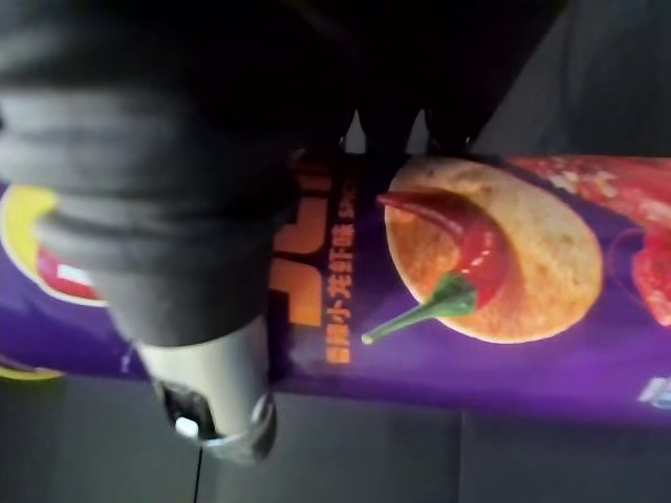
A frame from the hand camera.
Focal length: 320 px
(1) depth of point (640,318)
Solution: Roughly 70 millimetres.
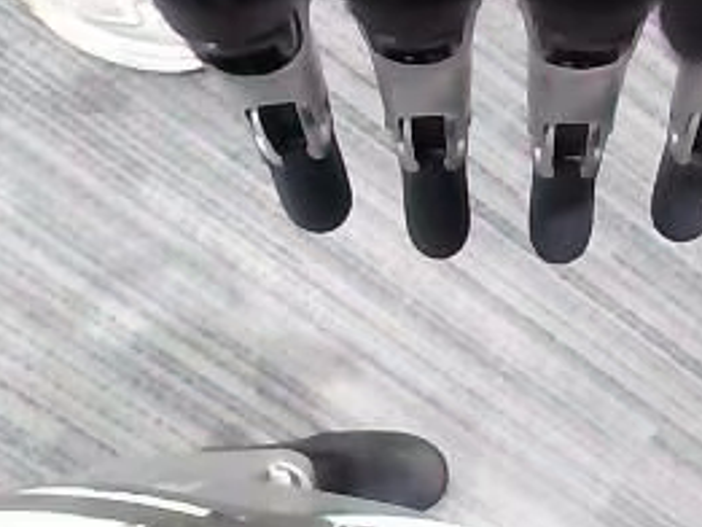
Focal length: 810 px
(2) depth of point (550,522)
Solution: Roughly 571 millimetres.
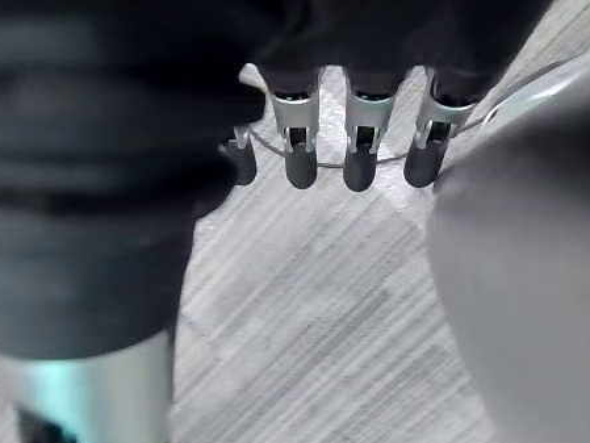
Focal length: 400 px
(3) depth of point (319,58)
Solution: Roughly 85 millimetres.
